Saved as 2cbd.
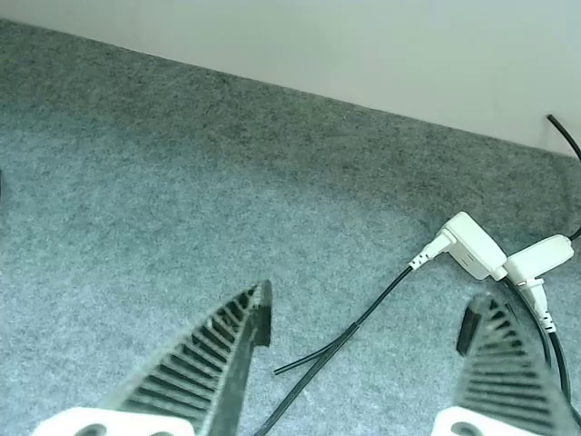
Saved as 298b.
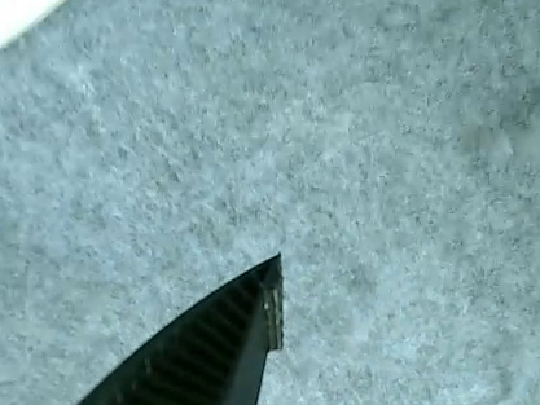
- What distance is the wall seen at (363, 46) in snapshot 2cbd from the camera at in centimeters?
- Approximately 33.5 cm
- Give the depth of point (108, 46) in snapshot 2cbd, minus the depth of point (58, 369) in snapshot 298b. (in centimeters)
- 21.2 cm
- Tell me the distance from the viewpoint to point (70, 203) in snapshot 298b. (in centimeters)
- Approximately 18.9 cm
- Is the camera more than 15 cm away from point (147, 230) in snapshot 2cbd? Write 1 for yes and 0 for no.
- 1
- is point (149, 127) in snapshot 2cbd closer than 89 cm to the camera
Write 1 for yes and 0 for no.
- 1
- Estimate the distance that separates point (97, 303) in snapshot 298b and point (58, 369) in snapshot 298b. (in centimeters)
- Approximately 2.9 cm
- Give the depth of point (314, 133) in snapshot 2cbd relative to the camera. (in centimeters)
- Approximately 38.0 cm
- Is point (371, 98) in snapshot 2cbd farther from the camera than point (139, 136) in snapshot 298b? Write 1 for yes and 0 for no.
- 1
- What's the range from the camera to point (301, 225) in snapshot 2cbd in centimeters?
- Approximately 34.4 cm
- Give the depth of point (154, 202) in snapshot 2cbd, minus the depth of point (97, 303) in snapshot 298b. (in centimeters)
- 15.0 cm
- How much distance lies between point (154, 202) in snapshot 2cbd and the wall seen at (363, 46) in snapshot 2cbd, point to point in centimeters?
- Approximately 21.8 cm
